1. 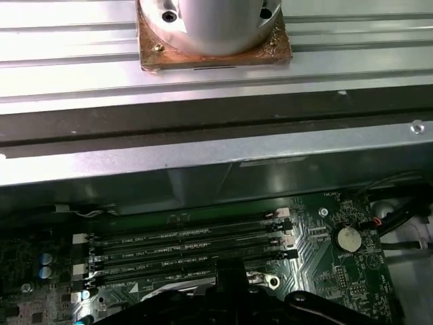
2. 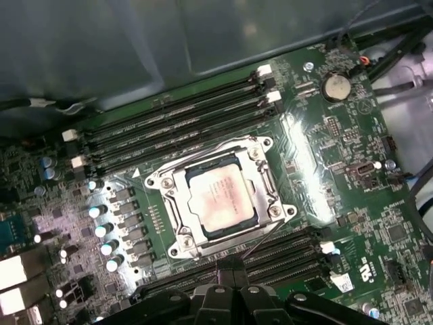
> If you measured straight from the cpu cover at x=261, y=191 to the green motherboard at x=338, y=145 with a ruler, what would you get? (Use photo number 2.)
Around 7.3 cm.
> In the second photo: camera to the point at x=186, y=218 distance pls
Looks like 19.9 cm.
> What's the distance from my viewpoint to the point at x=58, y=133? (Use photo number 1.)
I'd estimate 6.7 cm.
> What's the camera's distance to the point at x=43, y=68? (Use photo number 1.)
The camera is 25.8 cm from the point at x=43, y=68.
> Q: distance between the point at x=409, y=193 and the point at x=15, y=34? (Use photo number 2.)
roughly 25.1 cm
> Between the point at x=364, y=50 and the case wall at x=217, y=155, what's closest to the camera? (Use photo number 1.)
The case wall at x=217, y=155 is closer to the camera.
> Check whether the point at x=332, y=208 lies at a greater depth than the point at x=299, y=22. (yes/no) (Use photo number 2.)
Yes.
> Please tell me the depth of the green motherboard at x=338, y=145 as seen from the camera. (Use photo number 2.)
21.1 cm, roughly.
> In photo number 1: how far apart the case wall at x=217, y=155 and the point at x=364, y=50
I get 31.1 cm.
